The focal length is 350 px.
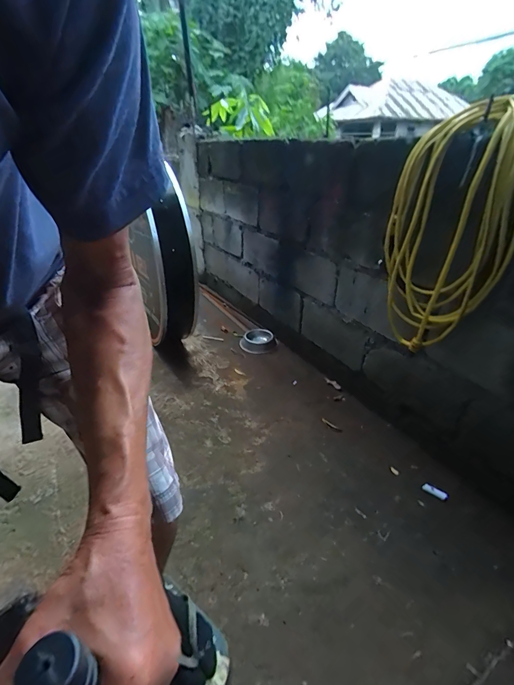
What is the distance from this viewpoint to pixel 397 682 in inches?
27.72

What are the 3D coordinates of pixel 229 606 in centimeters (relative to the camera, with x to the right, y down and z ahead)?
(-6.3, 60.8, 80.2)

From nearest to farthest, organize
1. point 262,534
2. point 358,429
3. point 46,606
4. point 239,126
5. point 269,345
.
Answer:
point 46,606 → point 262,534 → point 358,429 → point 269,345 → point 239,126

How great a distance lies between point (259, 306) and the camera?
6.765ft

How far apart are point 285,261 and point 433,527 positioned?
122.1cm

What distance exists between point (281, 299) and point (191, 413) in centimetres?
76.6

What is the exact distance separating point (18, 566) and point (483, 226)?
1.43 metres

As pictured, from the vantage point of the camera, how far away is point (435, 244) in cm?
117.6

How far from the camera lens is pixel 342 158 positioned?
4.342 feet

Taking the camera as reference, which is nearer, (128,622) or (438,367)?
(128,622)

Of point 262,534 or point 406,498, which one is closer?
point 262,534

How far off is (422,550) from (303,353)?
0.97 m

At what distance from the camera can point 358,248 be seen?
126.8 centimetres

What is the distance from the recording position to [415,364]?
117.5 centimetres

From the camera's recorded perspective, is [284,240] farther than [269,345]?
No

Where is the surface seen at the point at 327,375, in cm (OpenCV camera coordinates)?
(32.5, 15.2, 159.7)

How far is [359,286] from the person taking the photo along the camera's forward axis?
51.74 inches

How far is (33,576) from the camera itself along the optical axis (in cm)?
86.2

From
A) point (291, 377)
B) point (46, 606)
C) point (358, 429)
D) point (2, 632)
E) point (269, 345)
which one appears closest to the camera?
point (46, 606)

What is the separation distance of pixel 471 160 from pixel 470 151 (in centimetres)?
5.4

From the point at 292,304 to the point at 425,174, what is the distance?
0.92 metres

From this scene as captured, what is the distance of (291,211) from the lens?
1634mm

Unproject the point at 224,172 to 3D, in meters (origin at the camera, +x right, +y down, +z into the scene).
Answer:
(-0.186, -0.981, 2.012)
